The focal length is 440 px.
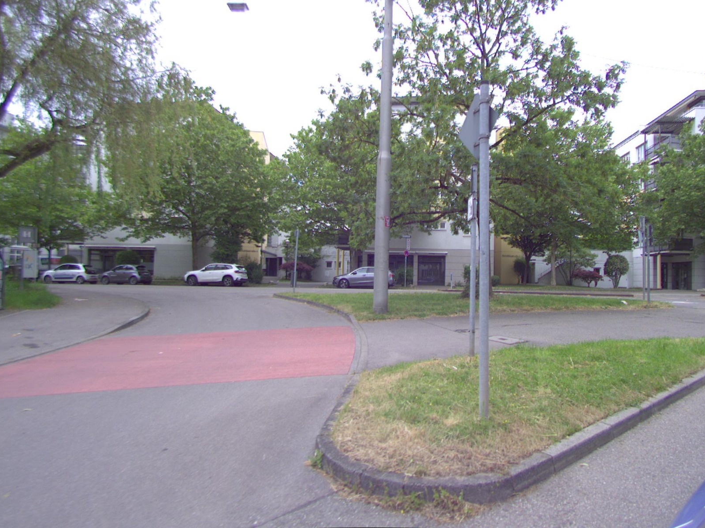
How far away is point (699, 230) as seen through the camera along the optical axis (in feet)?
113

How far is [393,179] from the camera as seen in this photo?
36.5ft

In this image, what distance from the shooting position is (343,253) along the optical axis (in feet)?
155

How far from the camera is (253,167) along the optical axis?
3159cm

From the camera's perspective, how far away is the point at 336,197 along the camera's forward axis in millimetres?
28515

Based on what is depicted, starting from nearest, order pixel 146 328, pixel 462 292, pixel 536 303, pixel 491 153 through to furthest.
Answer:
pixel 491 153 < pixel 146 328 < pixel 536 303 < pixel 462 292

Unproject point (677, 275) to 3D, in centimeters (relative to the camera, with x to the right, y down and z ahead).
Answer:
(3399, 113, 4419)

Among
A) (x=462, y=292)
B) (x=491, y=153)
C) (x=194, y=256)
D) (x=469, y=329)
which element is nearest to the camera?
(x=491, y=153)

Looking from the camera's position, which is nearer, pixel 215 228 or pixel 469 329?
pixel 469 329

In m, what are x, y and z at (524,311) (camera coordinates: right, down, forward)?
(4.86, 1.30, 12.17)

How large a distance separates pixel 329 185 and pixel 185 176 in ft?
46.6

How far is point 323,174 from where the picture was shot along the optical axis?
94.2 ft

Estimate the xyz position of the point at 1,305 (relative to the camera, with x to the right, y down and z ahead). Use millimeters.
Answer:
(-9342, 1061, 12093)

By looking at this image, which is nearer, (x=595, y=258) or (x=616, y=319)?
(x=616, y=319)

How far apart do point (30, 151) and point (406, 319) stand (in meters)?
16.5

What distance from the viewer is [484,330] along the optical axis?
29.7ft

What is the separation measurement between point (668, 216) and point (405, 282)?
20564 mm

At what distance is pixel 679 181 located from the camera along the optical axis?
28.3m

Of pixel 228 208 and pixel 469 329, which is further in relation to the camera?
pixel 228 208

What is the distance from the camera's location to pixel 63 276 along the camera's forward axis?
34.1 metres

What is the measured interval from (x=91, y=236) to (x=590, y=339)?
152 ft

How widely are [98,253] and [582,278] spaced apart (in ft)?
157

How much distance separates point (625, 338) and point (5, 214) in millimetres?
43891
